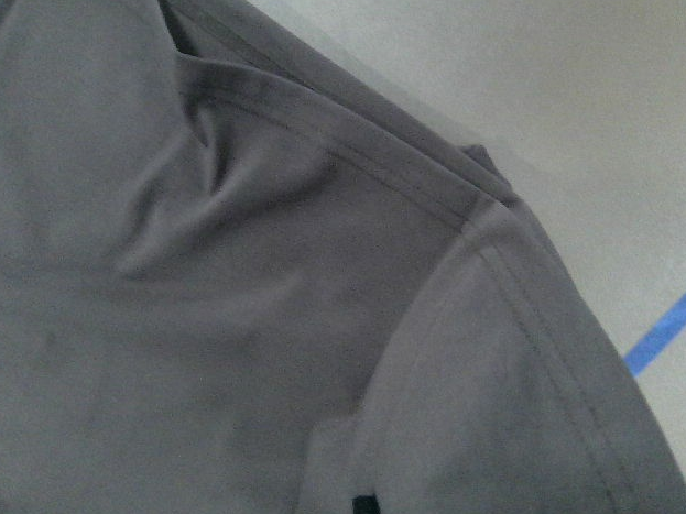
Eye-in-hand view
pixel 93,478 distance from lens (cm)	27.9
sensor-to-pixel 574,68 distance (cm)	21.3
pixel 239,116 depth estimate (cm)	24.2
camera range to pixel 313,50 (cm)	22.7
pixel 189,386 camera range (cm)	26.0
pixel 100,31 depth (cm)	24.5
